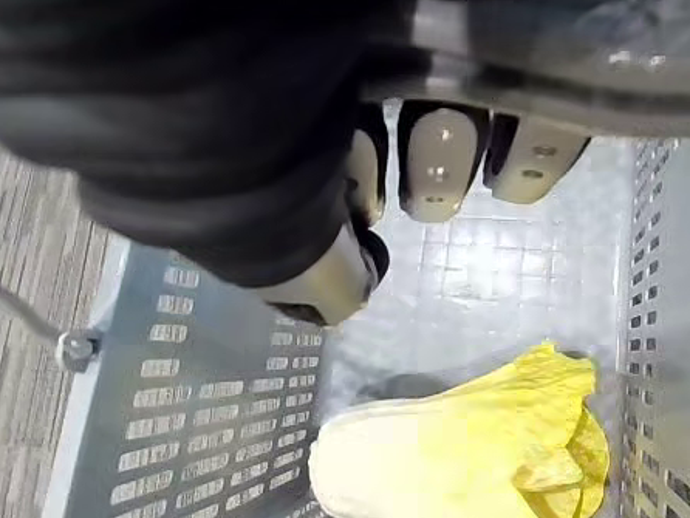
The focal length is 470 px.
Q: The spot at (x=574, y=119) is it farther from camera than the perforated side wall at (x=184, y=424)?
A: nope
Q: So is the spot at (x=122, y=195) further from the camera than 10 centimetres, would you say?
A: nope
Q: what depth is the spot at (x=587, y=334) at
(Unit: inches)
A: approx. 12.9 inches
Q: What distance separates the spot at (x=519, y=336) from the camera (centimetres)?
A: approx. 34.0 centimetres
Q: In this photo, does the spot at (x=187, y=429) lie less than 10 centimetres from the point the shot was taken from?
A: nope
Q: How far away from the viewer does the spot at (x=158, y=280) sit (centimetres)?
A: approx. 22.8 centimetres
